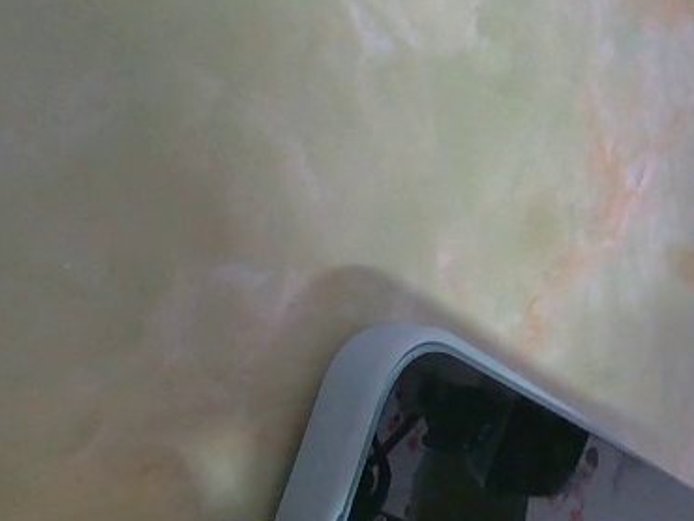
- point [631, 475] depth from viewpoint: 16.1 cm
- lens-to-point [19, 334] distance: 8.0 cm
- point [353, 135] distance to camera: 11.4 cm
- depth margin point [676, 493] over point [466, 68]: 5.0 cm
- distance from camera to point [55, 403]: 8.3 cm
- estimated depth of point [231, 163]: 9.8 cm
